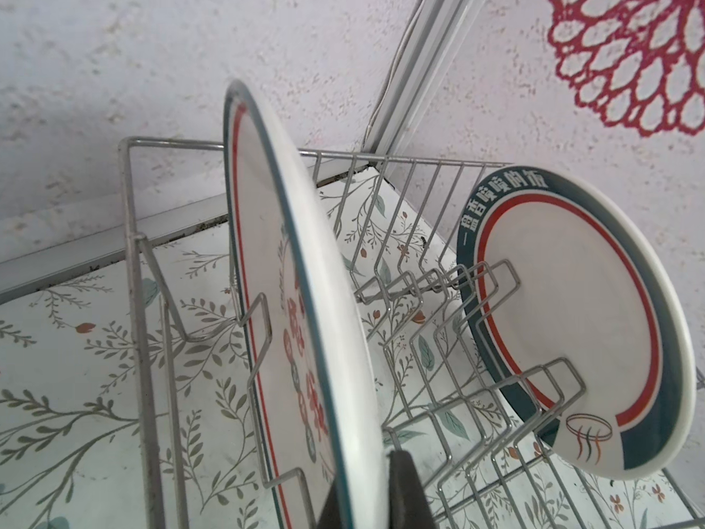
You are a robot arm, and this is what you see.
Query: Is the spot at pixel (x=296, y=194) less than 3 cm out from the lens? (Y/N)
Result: N
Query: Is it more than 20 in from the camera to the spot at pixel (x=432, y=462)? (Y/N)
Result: N
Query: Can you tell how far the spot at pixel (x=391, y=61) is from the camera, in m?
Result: The spot at pixel (x=391, y=61) sits about 0.411 m away.
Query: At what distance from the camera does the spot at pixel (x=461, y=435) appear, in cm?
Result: Close to 27.8 cm.
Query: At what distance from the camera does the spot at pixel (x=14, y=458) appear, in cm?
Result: 19.0 cm from the camera.
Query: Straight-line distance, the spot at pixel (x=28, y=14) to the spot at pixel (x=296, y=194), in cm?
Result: Somewhere around 21.8 cm.
